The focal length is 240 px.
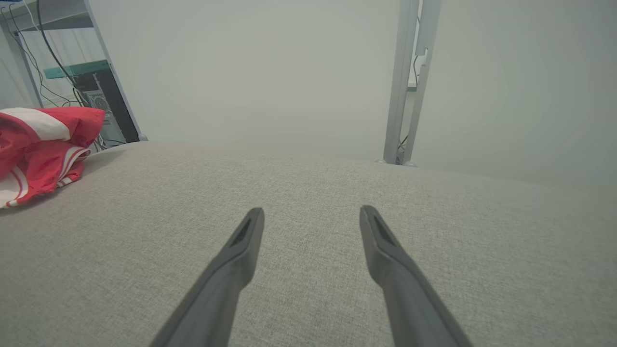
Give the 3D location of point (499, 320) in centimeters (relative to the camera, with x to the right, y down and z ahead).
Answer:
(12.0, 8.1, 14.4)

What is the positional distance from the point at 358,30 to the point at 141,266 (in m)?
0.578

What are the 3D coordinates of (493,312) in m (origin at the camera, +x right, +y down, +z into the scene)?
(0.120, 0.078, 0.148)

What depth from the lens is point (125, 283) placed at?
0.603ft

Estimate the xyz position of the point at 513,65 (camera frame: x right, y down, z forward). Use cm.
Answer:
(40.0, -24.6, 44.3)

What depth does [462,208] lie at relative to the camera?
0.796 ft

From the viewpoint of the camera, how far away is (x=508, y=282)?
165mm

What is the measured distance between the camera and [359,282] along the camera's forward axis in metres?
0.171

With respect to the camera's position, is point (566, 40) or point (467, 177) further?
point (566, 40)

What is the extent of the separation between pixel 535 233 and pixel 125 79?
3.795 ft

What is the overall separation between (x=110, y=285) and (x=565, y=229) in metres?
0.401

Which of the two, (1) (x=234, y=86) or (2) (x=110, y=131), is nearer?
(1) (x=234, y=86)

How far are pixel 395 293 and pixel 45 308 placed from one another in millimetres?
257

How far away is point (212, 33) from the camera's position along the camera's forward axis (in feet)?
2.072

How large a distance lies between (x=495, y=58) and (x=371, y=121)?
27.0 centimetres

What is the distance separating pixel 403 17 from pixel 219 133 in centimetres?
61.7

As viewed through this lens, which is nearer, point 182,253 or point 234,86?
point 182,253

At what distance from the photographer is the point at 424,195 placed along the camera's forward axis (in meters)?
0.265

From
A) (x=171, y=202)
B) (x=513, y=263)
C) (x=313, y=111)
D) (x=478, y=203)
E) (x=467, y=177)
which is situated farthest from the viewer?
(x=313, y=111)

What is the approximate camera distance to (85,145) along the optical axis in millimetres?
392

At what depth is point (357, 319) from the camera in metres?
0.149

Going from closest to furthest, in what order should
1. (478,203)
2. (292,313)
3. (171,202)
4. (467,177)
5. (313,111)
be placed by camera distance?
(292,313) < (478,203) < (171,202) < (467,177) < (313,111)

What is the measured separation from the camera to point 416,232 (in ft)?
0.697
